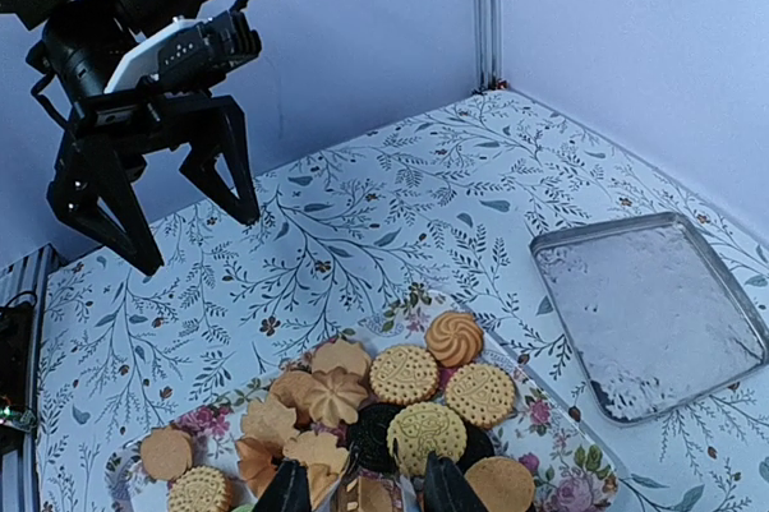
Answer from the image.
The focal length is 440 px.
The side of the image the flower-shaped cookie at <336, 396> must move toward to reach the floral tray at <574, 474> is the right.
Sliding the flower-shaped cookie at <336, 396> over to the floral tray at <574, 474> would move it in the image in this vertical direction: down.
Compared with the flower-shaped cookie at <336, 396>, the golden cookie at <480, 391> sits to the right in the photo.
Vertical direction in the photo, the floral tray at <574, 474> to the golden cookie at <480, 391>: up.
